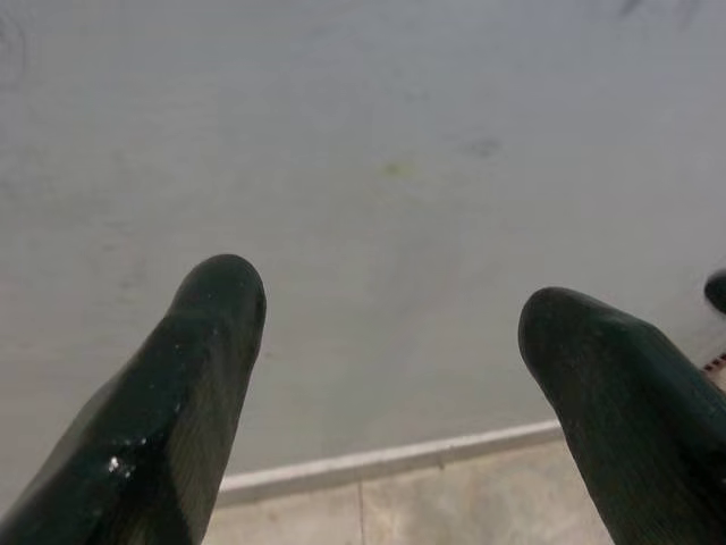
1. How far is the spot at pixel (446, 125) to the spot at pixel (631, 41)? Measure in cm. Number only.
13.7
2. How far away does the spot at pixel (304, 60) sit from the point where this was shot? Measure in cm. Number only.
25.8
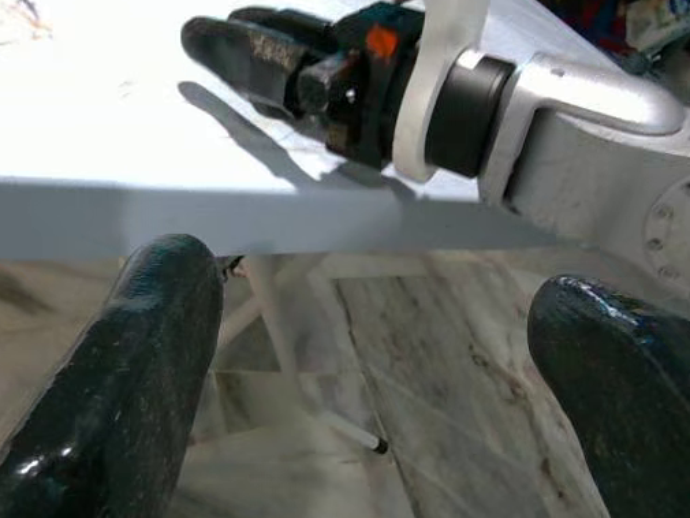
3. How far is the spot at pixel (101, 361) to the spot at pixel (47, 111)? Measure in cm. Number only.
18.9
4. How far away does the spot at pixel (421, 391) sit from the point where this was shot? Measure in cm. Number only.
109.9
